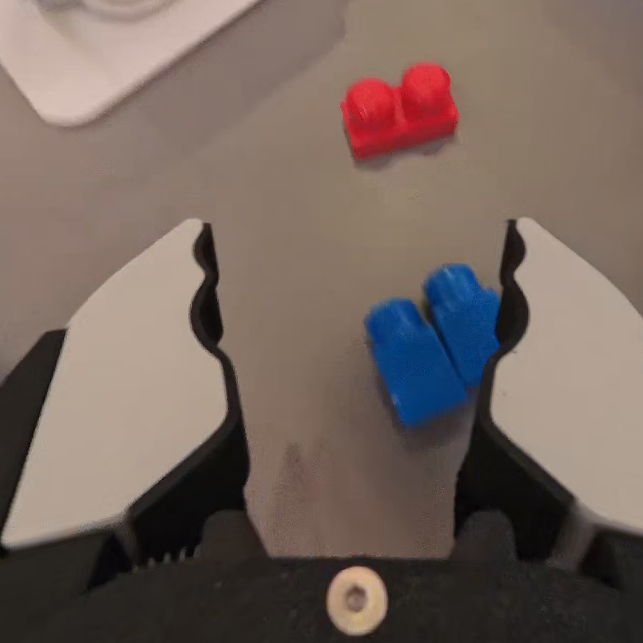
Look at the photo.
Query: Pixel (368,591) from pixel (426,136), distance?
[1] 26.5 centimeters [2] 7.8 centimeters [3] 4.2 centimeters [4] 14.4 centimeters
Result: [1] 26.5 centimeters
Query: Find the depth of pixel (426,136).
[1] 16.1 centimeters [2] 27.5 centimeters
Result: [2] 27.5 centimeters
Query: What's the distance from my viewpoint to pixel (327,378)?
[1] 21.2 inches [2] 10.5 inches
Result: [2] 10.5 inches
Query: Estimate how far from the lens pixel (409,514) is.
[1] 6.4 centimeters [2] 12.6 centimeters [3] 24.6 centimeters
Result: [3] 24.6 centimeters
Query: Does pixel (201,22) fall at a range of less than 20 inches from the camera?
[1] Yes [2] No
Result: [1] Yes
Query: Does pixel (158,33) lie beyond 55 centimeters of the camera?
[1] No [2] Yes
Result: [1] No
